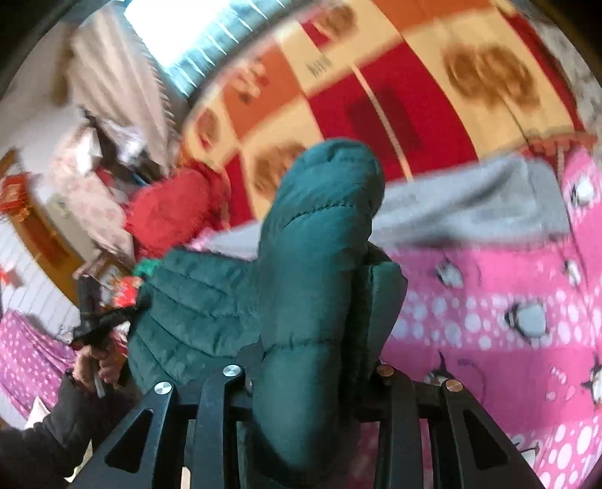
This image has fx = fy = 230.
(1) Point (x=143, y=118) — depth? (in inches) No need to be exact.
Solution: 29 in.
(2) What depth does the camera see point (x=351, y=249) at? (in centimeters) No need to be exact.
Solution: 7 cm.
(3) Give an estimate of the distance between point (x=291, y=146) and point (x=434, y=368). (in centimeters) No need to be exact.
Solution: 51 cm.
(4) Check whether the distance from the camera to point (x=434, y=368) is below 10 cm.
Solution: No.
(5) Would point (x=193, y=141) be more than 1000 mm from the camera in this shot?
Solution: No.
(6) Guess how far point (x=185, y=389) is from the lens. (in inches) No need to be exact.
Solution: 3 in.
